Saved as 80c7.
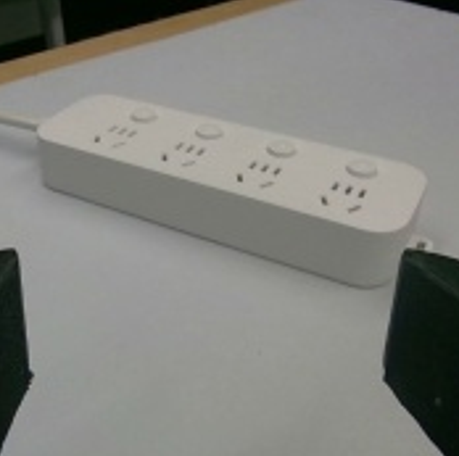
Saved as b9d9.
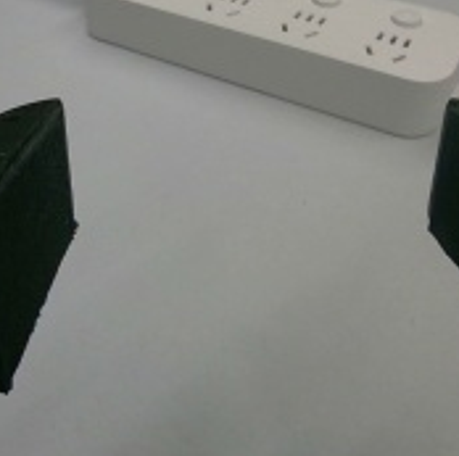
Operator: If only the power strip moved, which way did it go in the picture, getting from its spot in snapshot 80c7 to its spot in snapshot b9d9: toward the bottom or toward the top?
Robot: Toward the top.
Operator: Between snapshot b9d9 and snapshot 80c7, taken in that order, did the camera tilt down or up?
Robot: Up.
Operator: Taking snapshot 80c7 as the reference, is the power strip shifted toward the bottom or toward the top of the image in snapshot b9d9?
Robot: Toward the top.
